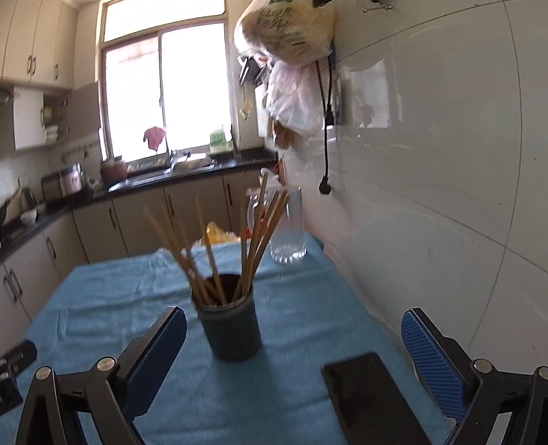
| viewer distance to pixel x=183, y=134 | 77 in. |
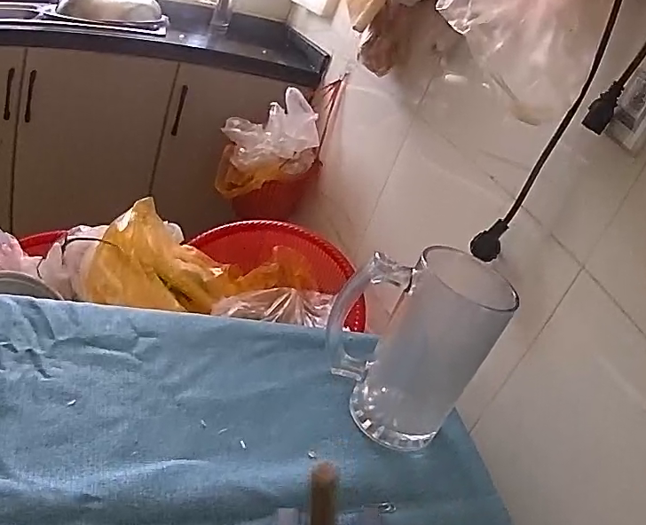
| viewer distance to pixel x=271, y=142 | 44 in. |
